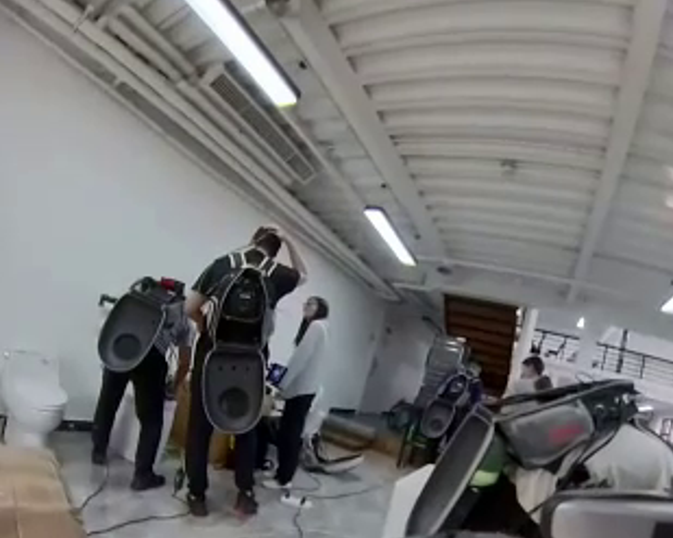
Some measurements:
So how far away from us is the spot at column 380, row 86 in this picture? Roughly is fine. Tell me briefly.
The spot at column 380, row 86 is at a depth of 89 inches.
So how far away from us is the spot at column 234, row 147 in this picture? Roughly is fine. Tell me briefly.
The spot at column 234, row 147 is at a depth of 114 inches.
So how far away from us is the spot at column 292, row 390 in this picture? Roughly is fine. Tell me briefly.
The spot at column 292, row 390 is at a depth of 94 inches.
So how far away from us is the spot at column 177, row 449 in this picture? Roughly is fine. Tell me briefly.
The spot at column 177, row 449 is at a depth of 98 inches.
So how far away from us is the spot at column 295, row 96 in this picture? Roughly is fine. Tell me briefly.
The spot at column 295, row 96 is at a depth of 85 inches.
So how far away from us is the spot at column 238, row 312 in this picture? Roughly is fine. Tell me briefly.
The spot at column 238, row 312 is at a depth of 70 inches.
